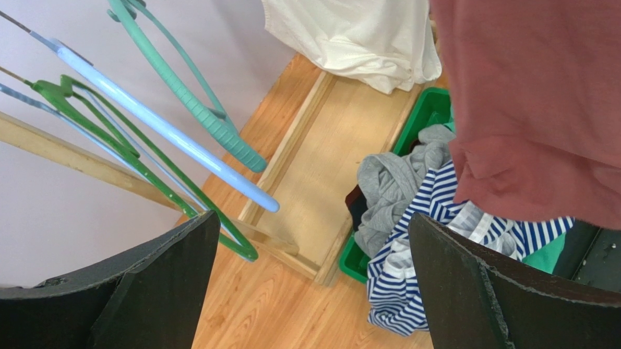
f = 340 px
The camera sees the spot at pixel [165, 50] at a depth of 66.9 cm.
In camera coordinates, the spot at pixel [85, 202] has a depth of 67.8 cm.
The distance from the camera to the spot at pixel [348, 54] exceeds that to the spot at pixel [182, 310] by 55.2 cm.
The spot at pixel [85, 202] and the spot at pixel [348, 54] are 59.9 cm apart.
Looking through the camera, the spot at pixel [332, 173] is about 71.0 cm away.
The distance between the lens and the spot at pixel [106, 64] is 60.6 cm.
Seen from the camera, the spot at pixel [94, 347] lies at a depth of 6.6 cm.
